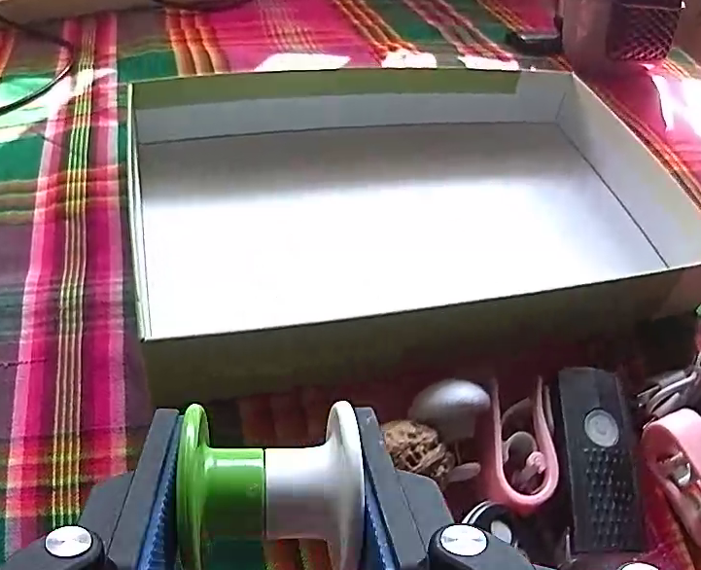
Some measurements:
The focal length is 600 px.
### How far does the surface at 20,77 lie from the point of view of this shot?
A. 0.035 metres
B. 0.148 metres
C. 0.072 metres
D. 0.307 metres
D.

### Verify: the surface at 175,394 has smaller depth from the camera than the surface at 301,108.
A. Yes
B. No
A.

### What is the distance between the camera and the surface at 202,134?
A. 0.275 metres
B. 0.138 metres
C. 0.070 metres
D. 0.546 metres
A.

### what is distance of the surface at 386,78 to the camera
A. 0.283 metres
B. 0.133 metres
C. 0.063 metres
A.

